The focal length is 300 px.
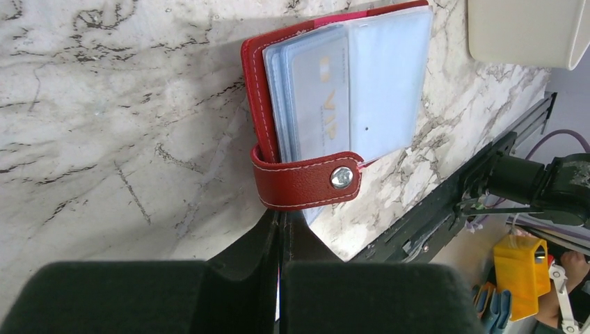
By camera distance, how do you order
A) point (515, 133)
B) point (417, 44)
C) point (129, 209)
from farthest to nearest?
point (515, 133) > point (417, 44) > point (129, 209)

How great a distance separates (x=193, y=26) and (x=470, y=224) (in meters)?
0.514

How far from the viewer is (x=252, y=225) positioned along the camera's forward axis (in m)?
0.173

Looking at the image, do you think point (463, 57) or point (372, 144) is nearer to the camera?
point (372, 144)

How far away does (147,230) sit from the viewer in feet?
0.432

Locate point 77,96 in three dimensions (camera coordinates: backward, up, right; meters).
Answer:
(-0.100, 0.025, -0.074)

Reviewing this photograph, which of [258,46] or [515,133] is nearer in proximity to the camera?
[258,46]

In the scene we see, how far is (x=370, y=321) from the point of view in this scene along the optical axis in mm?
30

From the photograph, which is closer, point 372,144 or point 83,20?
point 83,20

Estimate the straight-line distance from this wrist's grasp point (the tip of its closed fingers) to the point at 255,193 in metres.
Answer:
0.025

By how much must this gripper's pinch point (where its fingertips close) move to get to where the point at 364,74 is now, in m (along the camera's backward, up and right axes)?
(-0.005, 0.068, 0.042)

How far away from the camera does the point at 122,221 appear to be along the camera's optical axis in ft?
0.404

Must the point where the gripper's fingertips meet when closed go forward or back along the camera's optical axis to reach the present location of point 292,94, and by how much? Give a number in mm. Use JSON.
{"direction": "back", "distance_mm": 29}

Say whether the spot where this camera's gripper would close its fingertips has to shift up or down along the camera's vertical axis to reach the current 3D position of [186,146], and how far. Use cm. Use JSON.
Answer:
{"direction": "up", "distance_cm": 2.9}

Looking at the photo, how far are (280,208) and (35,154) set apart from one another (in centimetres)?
8.4

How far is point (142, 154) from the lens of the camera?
0.394 feet

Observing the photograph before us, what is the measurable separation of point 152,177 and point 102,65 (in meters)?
0.045

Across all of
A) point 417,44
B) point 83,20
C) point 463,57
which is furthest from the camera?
point 463,57

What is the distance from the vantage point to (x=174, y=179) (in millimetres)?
133

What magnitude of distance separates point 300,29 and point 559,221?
1.406ft

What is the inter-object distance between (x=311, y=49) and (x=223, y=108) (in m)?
0.047

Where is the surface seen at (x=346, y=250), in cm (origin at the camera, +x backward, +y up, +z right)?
(-25.5, -6.8, 4.1)

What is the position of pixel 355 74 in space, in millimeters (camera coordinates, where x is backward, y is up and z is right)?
(-148, 48, 28)

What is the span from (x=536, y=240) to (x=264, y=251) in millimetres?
843

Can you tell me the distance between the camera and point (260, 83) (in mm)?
115

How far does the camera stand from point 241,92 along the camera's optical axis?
141 millimetres

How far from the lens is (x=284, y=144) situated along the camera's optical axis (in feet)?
0.419
